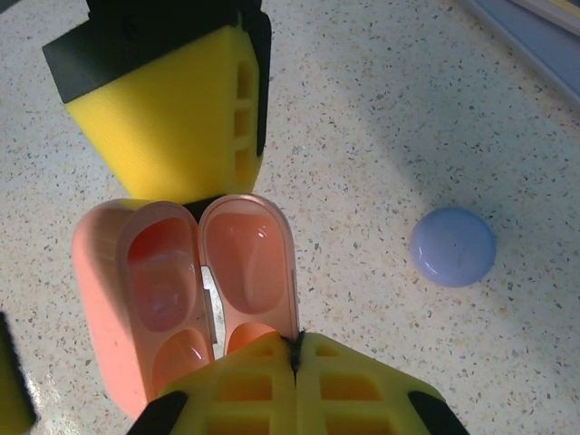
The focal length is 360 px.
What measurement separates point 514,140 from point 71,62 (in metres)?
0.250

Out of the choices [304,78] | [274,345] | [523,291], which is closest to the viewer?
[274,345]

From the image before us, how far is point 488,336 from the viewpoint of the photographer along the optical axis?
216mm

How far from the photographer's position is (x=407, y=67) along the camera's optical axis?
0.257m

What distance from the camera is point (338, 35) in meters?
0.272

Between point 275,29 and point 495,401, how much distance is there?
30.4 centimetres

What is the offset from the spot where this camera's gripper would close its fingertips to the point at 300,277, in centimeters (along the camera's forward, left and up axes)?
(15.1, -0.5, -0.4)

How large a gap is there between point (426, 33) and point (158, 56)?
0.791ft

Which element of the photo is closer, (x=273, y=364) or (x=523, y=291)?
(x=273, y=364)

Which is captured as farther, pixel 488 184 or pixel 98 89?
pixel 488 184

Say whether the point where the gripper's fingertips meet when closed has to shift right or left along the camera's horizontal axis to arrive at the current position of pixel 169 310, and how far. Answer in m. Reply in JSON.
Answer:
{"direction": "left", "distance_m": 0.031}

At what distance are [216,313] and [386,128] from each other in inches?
7.96

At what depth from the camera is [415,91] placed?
25.3 centimetres

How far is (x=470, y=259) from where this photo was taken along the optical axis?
0.678ft

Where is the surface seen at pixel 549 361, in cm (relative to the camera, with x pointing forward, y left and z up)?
(20.8, -15.3, -8.3)

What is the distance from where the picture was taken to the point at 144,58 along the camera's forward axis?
0.084 meters

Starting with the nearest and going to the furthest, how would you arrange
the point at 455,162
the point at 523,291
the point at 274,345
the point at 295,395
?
the point at 295,395, the point at 274,345, the point at 523,291, the point at 455,162

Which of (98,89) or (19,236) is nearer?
(98,89)

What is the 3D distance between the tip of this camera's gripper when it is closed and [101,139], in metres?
0.079

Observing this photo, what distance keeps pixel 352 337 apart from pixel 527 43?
233mm

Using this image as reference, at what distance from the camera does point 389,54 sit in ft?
0.858

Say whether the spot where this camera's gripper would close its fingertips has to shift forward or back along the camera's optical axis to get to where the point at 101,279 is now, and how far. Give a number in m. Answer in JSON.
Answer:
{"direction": "back", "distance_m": 0.020}

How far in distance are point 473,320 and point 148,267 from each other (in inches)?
8.19

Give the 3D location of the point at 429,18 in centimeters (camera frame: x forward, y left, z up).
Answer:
(26.1, -10.2, 15.0)

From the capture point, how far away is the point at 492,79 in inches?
9.60

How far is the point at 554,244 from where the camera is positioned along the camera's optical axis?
218 millimetres

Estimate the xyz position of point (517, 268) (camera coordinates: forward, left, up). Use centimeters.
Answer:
(22.0, -14.1, -3.0)
